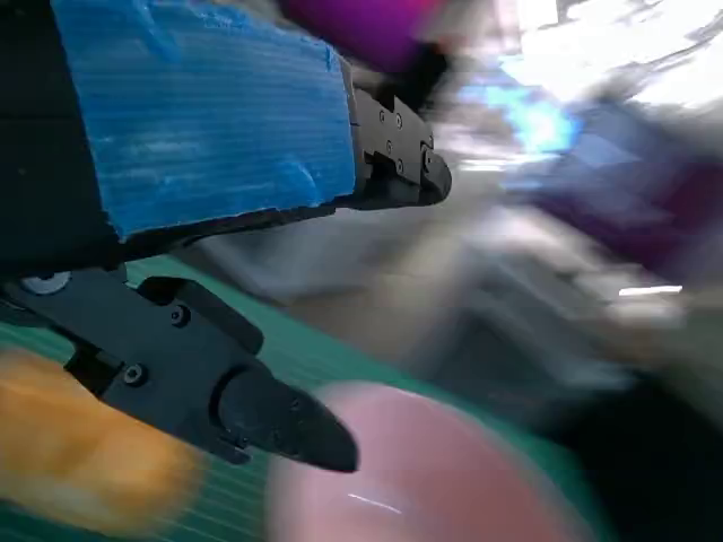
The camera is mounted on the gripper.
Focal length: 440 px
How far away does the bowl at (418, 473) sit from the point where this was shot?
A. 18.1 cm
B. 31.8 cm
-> B. 31.8 cm
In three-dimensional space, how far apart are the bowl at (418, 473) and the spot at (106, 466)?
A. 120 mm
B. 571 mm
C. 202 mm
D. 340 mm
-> C. 202 mm
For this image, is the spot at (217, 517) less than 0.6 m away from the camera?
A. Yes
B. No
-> A. Yes
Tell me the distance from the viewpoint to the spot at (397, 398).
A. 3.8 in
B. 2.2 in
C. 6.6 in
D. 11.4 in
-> D. 11.4 in
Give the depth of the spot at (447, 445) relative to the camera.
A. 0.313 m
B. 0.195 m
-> A. 0.313 m
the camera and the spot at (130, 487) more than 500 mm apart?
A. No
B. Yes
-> A. No
